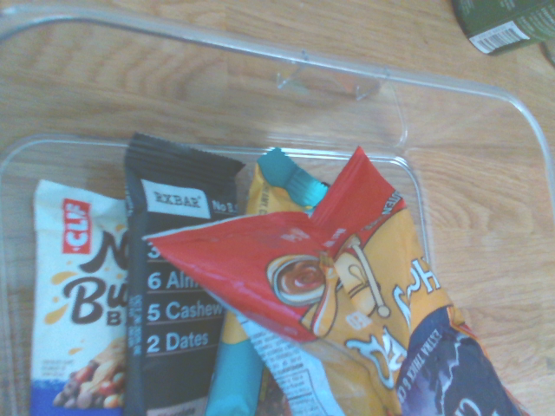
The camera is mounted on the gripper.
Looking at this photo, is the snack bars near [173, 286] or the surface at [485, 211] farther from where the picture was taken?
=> the surface at [485, 211]
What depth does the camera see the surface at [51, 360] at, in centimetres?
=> 18 centimetres
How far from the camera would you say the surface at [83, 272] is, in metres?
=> 0.19 metres
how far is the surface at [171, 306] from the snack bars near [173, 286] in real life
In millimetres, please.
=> 7 millimetres
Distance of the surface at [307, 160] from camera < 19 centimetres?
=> nope
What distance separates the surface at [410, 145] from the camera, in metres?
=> 0.33 metres
